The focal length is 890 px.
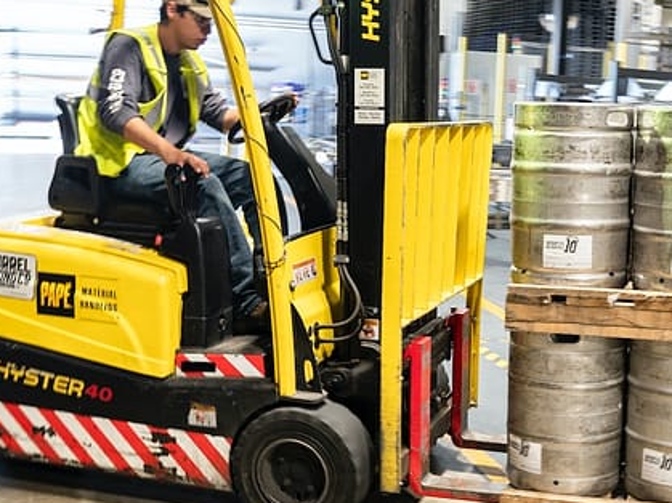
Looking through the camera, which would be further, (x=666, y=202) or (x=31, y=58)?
(x=31, y=58)

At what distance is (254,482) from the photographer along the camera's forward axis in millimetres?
3723

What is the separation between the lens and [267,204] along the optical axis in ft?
11.5

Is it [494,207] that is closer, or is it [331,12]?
[331,12]

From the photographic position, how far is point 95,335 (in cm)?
388

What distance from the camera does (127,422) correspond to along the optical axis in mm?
3884

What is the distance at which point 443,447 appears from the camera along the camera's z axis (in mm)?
4603

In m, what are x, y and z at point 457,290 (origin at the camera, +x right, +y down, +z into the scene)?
(0.57, 0.18, 4.08)

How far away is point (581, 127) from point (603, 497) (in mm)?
1498

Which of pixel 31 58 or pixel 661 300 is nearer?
pixel 661 300

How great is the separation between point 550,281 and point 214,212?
147cm

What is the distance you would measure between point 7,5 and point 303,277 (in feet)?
66.6

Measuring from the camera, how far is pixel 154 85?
3.92m

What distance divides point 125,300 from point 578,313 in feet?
6.03

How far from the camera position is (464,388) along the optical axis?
13.6ft

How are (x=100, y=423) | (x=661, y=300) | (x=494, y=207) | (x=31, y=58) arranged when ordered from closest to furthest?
(x=661, y=300)
(x=100, y=423)
(x=494, y=207)
(x=31, y=58)

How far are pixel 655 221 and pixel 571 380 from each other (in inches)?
28.2

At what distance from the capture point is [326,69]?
19.4 meters

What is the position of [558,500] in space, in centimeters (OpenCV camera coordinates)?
(88, 99, 347)

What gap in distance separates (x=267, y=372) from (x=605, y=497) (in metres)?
1.46

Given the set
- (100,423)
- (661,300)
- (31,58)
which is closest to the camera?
(661,300)

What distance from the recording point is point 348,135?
378 centimetres

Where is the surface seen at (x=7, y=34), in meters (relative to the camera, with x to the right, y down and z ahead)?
(-7.77, -5.22, 22.14)
